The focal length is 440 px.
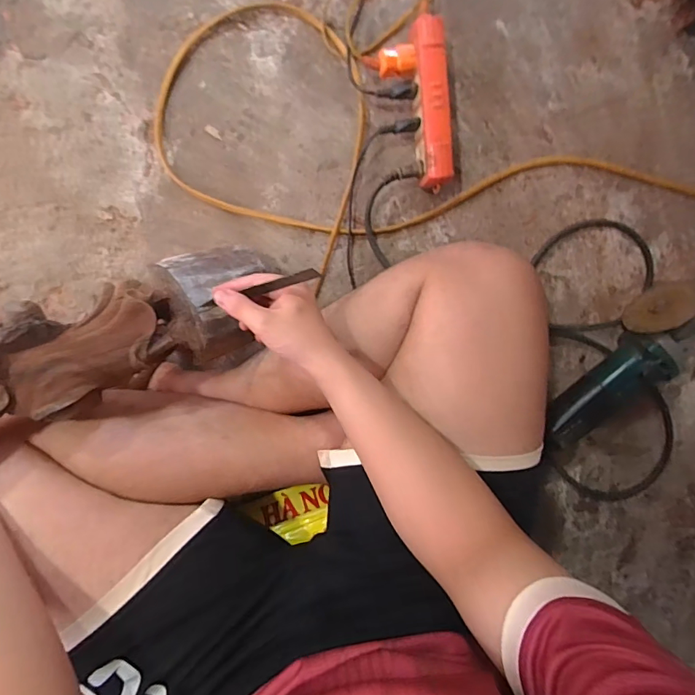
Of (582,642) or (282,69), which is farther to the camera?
(282,69)

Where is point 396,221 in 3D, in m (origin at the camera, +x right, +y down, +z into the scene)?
(0.069, -0.175, 0.611)

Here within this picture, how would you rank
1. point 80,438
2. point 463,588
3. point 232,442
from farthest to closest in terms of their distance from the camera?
point 232,442 > point 80,438 > point 463,588

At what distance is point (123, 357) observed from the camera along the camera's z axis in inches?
17.25

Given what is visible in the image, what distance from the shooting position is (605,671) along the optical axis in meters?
0.25

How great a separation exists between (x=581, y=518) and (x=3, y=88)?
100.3cm

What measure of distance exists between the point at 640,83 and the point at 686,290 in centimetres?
27.2

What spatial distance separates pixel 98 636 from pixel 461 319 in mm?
452

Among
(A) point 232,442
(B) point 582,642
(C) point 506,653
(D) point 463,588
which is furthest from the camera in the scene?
(A) point 232,442

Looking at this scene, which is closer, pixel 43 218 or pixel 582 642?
pixel 582 642

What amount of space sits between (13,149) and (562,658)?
808 millimetres

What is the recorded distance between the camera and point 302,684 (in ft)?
1.15

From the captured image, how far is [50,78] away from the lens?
0.58m

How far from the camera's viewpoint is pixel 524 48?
1.849ft

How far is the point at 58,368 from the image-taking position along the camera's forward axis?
15.59 inches

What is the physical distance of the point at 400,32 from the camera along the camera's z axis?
55.8 centimetres

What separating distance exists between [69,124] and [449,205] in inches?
20.62

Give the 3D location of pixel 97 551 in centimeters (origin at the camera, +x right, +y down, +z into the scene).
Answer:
(-23.6, 19.2, 41.5)

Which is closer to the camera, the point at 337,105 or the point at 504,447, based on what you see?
the point at 504,447

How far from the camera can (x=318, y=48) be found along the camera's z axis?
57.4 cm

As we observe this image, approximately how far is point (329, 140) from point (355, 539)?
19.97 inches

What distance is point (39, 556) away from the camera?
0.39 metres

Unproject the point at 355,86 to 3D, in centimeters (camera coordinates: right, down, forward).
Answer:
(1.1, -33.7, 56.8)
